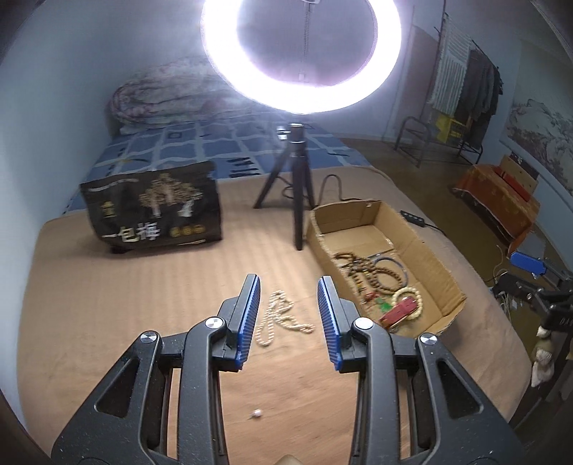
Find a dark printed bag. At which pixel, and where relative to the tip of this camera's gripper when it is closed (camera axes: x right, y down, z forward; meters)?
(154, 207), offset (-0.202, -0.061, 0.162)

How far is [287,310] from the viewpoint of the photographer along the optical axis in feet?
0.949

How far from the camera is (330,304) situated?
9.3cm

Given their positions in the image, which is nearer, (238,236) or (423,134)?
(238,236)

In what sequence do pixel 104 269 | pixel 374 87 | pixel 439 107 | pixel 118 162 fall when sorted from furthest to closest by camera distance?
1. pixel 439 107
2. pixel 118 162
3. pixel 104 269
4. pixel 374 87

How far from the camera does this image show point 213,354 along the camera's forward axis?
0.063 metres

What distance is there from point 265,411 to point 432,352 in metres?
0.223

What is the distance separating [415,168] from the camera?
5.232 ft

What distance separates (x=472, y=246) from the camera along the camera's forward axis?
946mm

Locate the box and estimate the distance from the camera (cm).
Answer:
(429,258), 31.9 cm

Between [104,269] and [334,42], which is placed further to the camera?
[104,269]

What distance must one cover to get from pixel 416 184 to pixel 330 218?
52.73 inches

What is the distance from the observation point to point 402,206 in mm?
521

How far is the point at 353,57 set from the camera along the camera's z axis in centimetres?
22.3

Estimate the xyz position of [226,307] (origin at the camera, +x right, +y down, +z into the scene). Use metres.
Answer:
(-0.027, 0.037, 0.094)

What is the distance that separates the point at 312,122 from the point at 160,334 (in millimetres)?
1099

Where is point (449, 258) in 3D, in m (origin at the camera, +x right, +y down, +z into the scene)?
(0.362, 0.073, 0.393)

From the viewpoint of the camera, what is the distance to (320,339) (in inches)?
10.26

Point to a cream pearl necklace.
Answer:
(282,318)

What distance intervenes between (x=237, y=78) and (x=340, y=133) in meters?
1.818

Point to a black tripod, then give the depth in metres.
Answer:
(297,179), 0.341 metres
